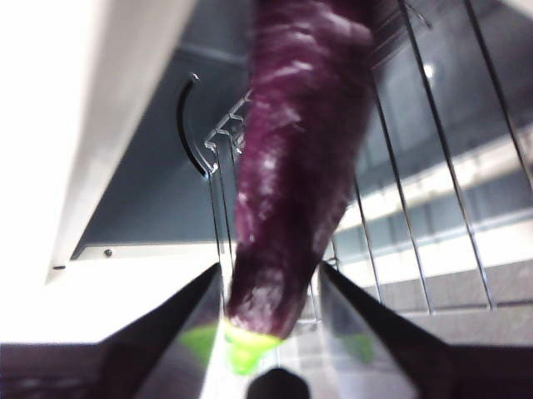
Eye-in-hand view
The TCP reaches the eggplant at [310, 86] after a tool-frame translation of 1 cm right, 6 cm up and 1 cm forward.
